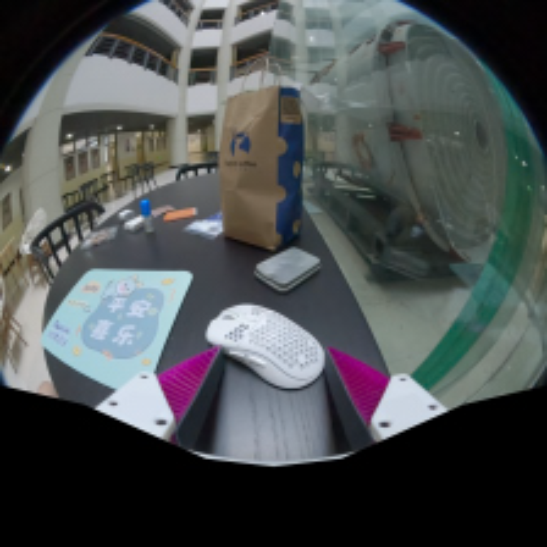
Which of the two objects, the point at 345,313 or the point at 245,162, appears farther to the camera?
the point at 245,162

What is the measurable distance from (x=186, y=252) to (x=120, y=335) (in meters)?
0.210

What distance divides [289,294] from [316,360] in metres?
0.116

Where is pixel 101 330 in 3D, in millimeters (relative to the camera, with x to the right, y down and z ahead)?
(-232, 78, 206)

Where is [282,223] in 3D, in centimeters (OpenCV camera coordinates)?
(1.4, -8.5, 36.5)

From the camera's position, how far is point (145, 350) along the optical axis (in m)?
0.197

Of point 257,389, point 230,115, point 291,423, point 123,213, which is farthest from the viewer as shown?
point 123,213

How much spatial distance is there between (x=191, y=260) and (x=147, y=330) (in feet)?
0.542

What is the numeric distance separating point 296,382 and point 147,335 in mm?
177

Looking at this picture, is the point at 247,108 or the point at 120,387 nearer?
the point at 120,387

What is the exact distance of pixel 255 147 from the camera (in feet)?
0.957

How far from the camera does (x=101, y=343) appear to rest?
19.0 centimetres

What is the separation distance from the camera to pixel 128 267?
336 mm

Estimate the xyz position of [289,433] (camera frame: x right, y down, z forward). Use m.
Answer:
(0.013, 0.132, 0.138)

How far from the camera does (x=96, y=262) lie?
34.9 cm

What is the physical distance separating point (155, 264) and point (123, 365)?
0.210 m

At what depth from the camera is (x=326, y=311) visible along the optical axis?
26.2cm

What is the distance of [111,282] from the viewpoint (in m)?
0.294

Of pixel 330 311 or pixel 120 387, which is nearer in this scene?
pixel 120 387

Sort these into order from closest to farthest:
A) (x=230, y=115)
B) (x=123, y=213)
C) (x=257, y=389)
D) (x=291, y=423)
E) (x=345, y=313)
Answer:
1. (x=291, y=423)
2. (x=257, y=389)
3. (x=345, y=313)
4. (x=230, y=115)
5. (x=123, y=213)

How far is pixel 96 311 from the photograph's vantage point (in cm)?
23.3

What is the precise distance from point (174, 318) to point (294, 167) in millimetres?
286

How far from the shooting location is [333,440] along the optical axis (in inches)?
5.07
